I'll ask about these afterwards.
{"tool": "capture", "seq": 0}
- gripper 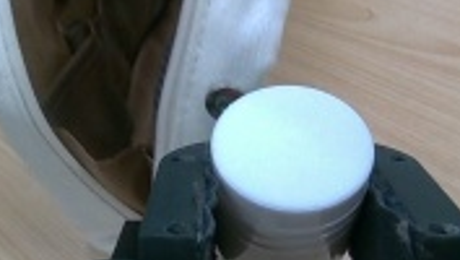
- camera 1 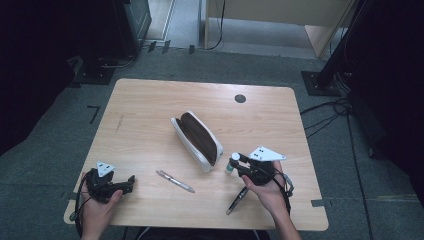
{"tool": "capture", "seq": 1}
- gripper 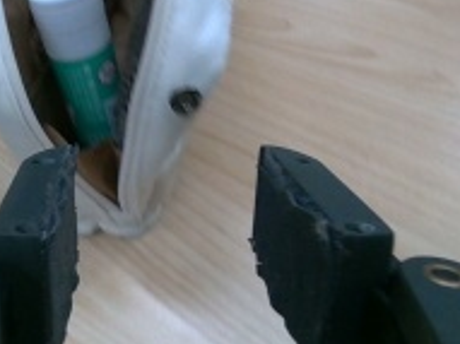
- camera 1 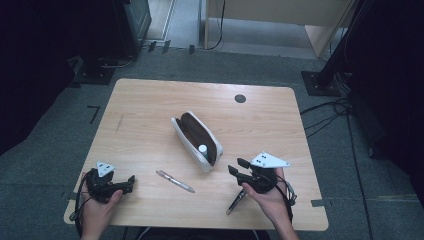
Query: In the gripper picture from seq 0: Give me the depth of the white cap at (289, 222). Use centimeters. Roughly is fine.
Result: 8 centimeters
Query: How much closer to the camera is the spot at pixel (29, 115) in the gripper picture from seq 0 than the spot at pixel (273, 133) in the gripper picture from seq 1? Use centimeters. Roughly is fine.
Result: 11 centimeters
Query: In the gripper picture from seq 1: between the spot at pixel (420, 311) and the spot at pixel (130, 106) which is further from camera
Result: The spot at pixel (130, 106)
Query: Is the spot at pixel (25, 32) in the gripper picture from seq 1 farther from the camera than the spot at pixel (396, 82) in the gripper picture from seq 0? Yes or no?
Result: No
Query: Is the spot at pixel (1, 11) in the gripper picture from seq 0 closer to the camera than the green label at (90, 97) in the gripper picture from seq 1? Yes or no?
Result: Yes
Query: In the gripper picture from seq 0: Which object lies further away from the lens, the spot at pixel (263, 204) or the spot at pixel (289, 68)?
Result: The spot at pixel (289, 68)
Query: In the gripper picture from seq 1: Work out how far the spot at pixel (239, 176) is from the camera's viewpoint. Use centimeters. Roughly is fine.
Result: 24 centimeters
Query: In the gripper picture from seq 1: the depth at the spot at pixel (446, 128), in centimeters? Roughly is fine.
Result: 26 centimeters
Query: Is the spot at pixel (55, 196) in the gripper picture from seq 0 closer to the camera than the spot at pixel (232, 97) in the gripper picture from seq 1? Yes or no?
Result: Yes
